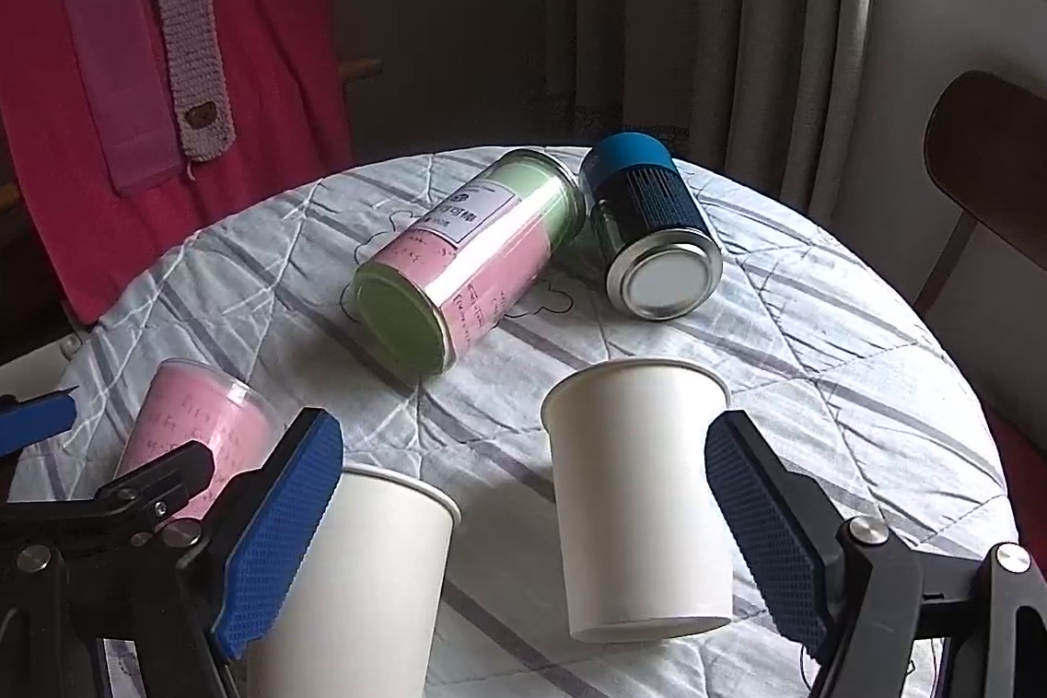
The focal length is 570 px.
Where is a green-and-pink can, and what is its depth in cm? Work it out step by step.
Location: (462, 265)
Edge pixels: (433, 207), (513, 303)
Size in pixels = √((513 - 433)² + (303 - 207)²) = 125 px
True size ≈ 6.3 cm
Distance = focal length × true size / size in pixels = 570 × 6.3 / 125 = 28.7 cm
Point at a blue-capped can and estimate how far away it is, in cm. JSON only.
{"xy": [661, 252], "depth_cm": 27.5}
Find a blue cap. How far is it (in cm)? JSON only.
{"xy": [631, 148], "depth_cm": 33.7}
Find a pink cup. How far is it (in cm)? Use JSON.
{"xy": [191, 402], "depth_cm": 19.7}
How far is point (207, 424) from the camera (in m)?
0.195
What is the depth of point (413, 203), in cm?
41.6
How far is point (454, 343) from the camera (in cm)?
25.9
